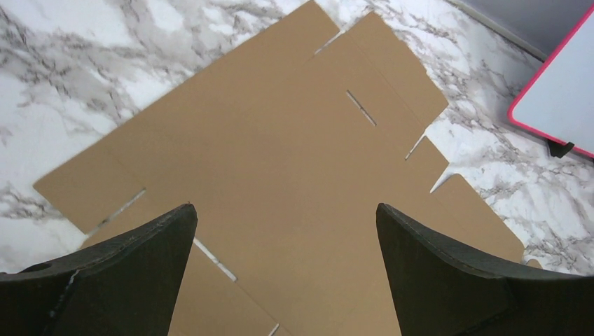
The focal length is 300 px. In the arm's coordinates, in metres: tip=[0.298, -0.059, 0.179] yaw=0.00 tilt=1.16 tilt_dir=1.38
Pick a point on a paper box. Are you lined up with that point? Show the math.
Paper box: at (280, 161)
Spot straight below the gripper: (224, 230)
Gap right in the image ≈ 0.058 m
Gap up in the image ≈ 0.077 m
Image right, in the arm's axes = (cos(yaw), sin(yaw)) = (cos(0.00), sin(0.00)) = (1.000, 0.000)
Image up, in the arm's axes = (-sin(yaw), cos(yaw)) = (0.000, 1.000)
Move = gap right * image right + gap up * image up = 0.058 * (1.000, 0.000) + 0.077 * (0.000, 1.000) = (0.058, 0.077) m
Target = tip + move = (0.298, -0.059) + (0.058, 0.077) = (0.356, 0.018) m
Length of the move = sqrt(0.058^2 + 0.077^2) = 0.096 m
Lined up (within 0.02 m)? 0.096 >= 0.02, so no
